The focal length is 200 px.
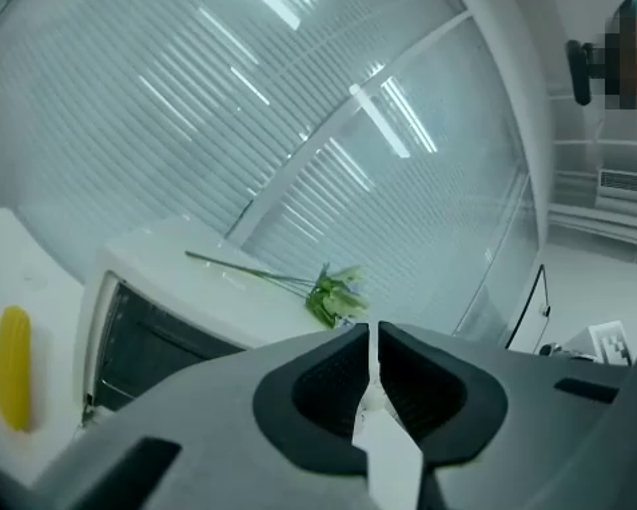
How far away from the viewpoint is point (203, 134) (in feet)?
1.167

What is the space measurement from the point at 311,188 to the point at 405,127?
34.6cm

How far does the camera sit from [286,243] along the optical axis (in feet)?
1.597

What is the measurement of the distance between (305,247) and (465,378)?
0.464 m

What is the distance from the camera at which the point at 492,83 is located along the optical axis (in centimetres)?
53.0

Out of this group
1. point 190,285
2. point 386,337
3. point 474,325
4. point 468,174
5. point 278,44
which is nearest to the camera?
point 386,337

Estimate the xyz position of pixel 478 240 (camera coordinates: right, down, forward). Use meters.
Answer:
(0.765, -0.046, 0.777)

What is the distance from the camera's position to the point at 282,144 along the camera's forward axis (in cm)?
40.9

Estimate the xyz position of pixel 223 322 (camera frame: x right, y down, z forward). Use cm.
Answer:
(-9.5, 6.7, 19.8)

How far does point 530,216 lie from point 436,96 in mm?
1391

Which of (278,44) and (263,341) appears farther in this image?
(278,44)

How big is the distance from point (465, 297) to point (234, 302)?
106.0 cm

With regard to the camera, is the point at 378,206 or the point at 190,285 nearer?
the point at 190,285

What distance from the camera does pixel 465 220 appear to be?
69.7cm

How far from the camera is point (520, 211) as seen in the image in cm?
90.1

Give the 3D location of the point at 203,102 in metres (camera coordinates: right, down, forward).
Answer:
(-0.254, -0.297, 0.331)

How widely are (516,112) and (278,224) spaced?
1.405 meters

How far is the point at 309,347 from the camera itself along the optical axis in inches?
3.35

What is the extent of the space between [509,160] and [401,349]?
4.352ft

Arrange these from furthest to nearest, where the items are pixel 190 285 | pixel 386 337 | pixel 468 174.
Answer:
pixel 468 174 → pixel 190 285 → pixel 386 337

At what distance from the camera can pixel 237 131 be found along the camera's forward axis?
1.225 feet

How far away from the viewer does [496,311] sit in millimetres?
1101

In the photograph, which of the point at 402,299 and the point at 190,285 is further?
the point at 402,299
